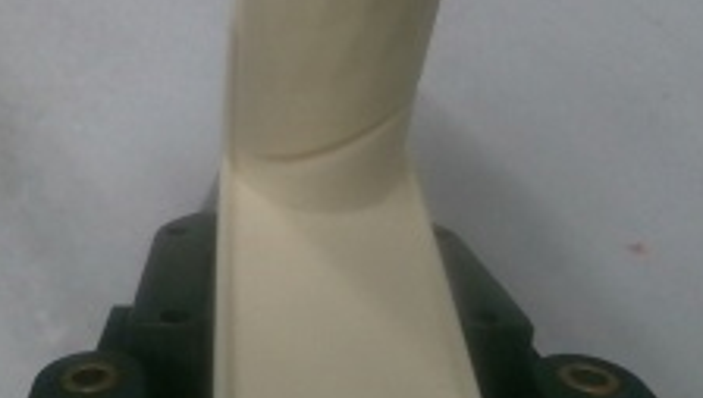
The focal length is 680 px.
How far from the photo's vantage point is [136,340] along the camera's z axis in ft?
0.252

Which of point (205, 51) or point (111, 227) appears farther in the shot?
point (205, 51)

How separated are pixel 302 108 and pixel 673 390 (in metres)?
0.123

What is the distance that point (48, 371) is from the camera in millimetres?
68

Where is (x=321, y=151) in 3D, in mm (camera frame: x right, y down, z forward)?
(-4, -6, 94)

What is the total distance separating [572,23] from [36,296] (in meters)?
0.177

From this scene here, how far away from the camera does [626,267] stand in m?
0.180

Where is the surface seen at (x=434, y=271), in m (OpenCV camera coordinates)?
(0.010, 0.009, 0.089)

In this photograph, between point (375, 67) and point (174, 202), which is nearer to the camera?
point (375, 67)

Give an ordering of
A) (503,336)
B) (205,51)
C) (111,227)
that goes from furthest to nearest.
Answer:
(205,51)
(111,227)
(503,336)

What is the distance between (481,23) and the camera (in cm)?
21.8

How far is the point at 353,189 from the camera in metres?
0.095

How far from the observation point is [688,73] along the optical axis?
20.3 centimetres

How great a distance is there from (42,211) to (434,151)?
120 millimetres

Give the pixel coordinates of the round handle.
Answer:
[353,4]

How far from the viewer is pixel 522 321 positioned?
0.086 meters

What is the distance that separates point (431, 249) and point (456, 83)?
0.412 ft

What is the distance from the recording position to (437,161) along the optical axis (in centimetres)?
19.8
